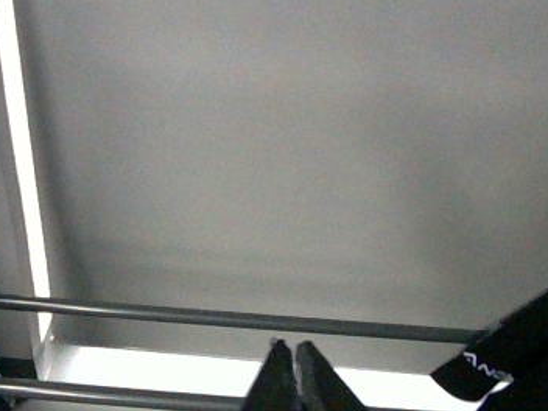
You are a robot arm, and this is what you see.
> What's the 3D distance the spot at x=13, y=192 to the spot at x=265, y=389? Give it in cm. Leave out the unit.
124.8
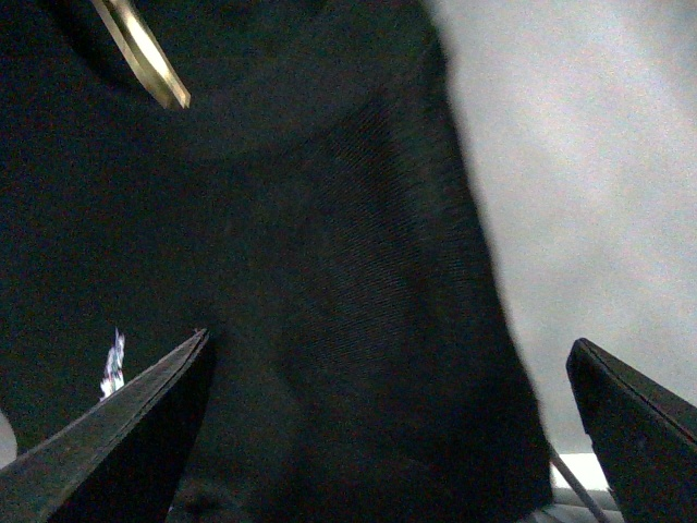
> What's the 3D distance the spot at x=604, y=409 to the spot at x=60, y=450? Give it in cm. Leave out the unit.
9.8
